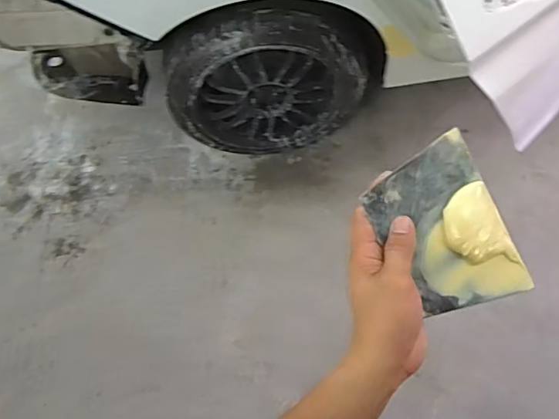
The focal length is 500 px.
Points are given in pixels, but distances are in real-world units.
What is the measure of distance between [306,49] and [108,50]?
2.026 feet

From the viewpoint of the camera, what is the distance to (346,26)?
1.343 metres

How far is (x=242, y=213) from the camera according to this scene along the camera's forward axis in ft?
5.620

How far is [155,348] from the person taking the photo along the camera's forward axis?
164.0cm

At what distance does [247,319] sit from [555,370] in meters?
0.933

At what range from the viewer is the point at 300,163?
1830 mm

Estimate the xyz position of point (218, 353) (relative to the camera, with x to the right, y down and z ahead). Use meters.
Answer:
(-0.193, 0.457, 1.608)

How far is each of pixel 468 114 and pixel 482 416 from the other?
3.148ft

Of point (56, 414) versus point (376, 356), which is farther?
point (56, 414)

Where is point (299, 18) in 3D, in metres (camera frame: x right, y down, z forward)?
(0.052, -0.487, 1.288)

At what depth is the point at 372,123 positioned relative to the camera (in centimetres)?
183.0

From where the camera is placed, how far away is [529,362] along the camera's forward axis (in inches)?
58.56

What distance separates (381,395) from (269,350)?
4.225 feet

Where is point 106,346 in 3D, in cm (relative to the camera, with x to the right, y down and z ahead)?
(-56.5, 44.7, 165.4)

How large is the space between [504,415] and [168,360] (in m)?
1.020

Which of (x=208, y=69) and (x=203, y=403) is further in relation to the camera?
(x=203, y=403)

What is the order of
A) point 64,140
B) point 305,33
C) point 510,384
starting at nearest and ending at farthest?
point 305,33 < point 510,384 < point 64,140

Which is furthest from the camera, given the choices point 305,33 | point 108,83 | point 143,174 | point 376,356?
point 143,174

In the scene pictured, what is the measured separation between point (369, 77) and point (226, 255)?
731mm

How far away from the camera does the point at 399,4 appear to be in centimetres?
134.3

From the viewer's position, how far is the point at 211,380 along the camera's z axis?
5.223 feet

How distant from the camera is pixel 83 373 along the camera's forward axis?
63.87 inches

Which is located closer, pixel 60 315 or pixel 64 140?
pixel 60 315
